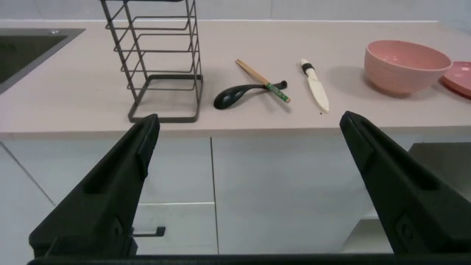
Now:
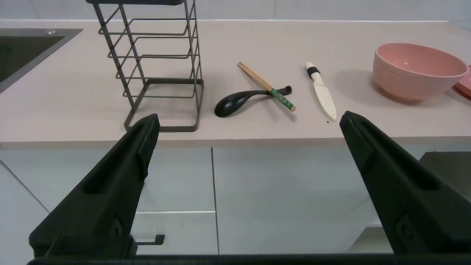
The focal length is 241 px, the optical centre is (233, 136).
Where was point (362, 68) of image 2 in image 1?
[354, 65]
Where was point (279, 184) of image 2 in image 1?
[275, 174]
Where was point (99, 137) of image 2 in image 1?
[104, 127]
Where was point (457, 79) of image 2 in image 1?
[442, 72]
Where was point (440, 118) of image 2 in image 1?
[427, 110]
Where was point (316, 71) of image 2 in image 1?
[311, 67]
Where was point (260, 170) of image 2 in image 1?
[258, 160]
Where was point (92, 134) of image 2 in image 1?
[97, 125]
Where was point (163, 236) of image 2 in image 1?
[163, 228]
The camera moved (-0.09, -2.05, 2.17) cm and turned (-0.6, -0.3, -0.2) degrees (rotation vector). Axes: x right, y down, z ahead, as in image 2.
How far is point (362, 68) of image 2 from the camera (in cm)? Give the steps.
In image 1: (354, 65)
Lens distortion: small
Corrected for the turn = (354, 65) rotated by (0.6, 0.3, 0.2) degrees = (356, 62)
Disparity in x = 356 − 362 = -6 px, too small to triangulate
Depth ≈ 57.0 cm
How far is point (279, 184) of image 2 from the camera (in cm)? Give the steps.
In image 1: (275, 174)
Lens distortion: small
Corrected for the turn = (275, 174) rotated by (0.6, 0.3, 0.2) degrees = (276, 172)
Disparity in y = 172 − 184 = -12 px
Pixels from centre = 172 − 136 = 36 px
Depth = (focal length × move down − pixels from centre × move ahead) ÷ disparity = (241 × (-2.05) − 36 × 2.17) ÷ (-12) = (-494.05 − 78.12) ÷ (-12) = -572.17 ÷ (-12) = 47.7 cm
